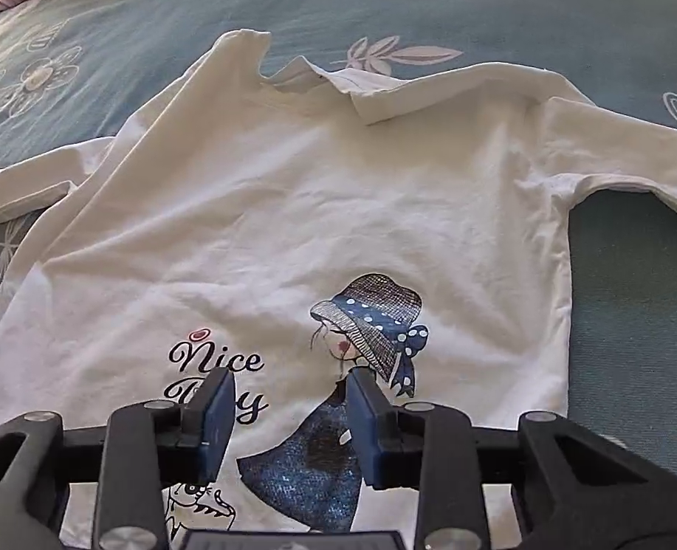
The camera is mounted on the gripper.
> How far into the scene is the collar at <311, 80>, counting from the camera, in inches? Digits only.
18.3
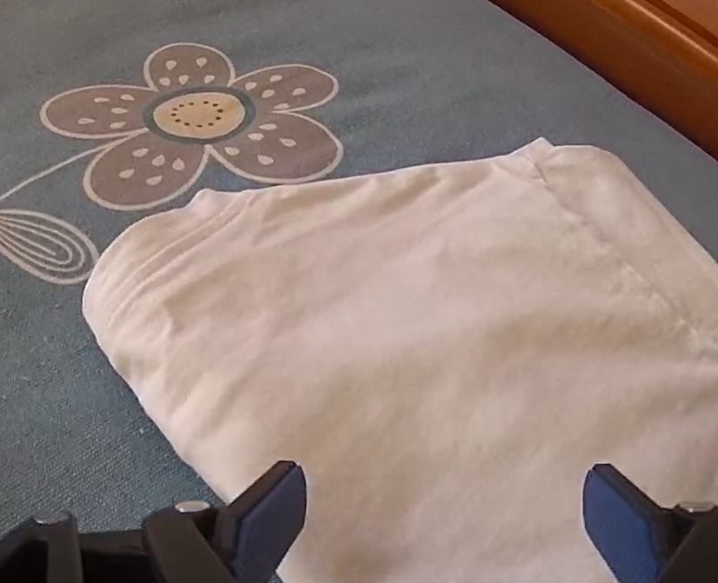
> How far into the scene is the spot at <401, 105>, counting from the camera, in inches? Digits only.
14.2
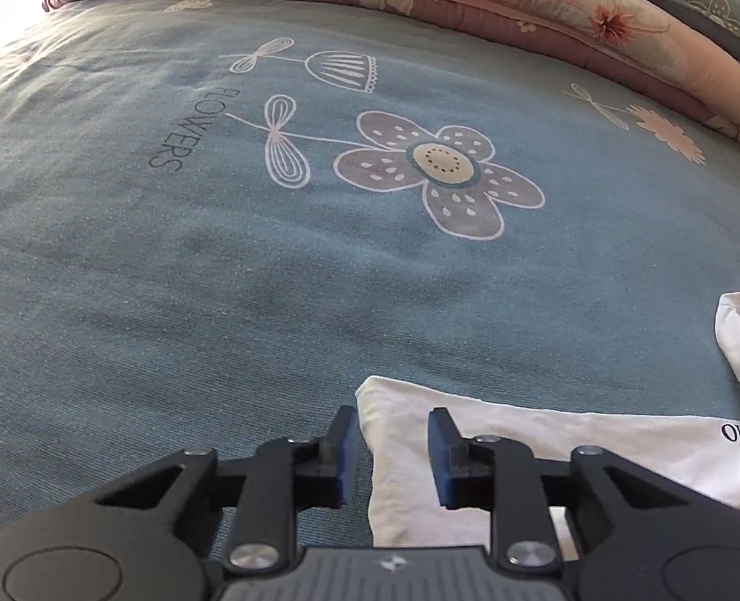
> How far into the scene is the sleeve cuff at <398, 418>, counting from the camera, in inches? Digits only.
8.1
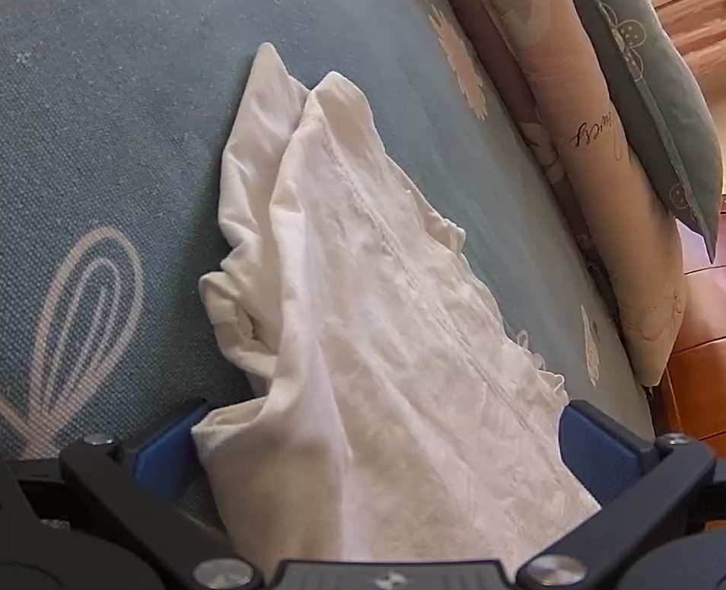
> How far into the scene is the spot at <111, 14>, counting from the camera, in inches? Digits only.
6.6
